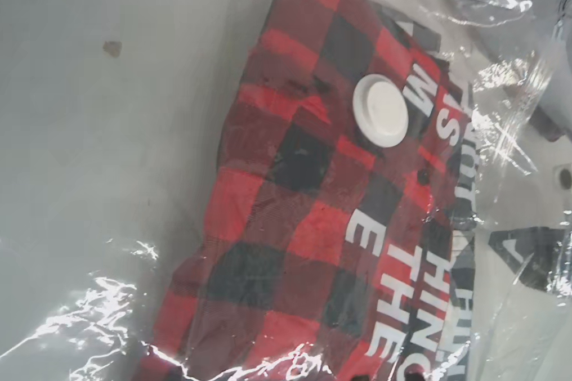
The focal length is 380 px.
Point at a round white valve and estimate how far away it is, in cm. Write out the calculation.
Location: (379, 106)
Endpoints: (368, 75), (392, 146)
Size in pixels = √((392 − 368)² + (146 − 75)²) = 75 px
True size ≈ 4.8 cm
Distance = focal length × true size ÷ size in pixels = 380 × 4.8 ÷ 75 = 24.3 cm
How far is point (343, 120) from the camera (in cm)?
24.5
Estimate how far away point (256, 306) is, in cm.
22.2
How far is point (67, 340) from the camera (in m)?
0.224
